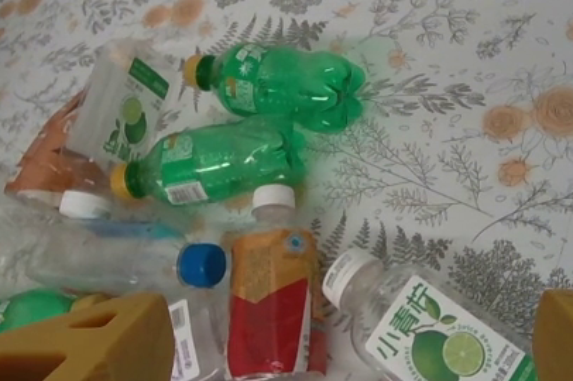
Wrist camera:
### If you sort the lime-labelled bottle located at column 256, row 79 and the lime-label bottle located at column 463, row 366 by negative x ascending, which is at index 0, the lime-labelled bottle located at column 256, row 79 or the lime-label bottle located at column 463, row 366?
The lime-label bottle.

### If the lime-labelled bottle located at column 256, row 79 were spun around to face directly away from the lime-label bottle located at column 463, row 366, which side of the picture would it be facing, left or right?
Left.

